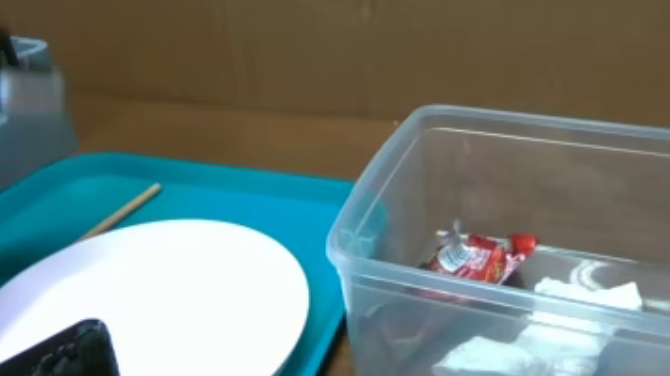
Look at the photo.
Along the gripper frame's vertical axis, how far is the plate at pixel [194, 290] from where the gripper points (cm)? down: 17.6 centimetres
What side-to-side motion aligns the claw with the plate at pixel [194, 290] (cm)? left: 13.2 centimetres
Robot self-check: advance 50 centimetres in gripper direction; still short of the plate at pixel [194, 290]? nope
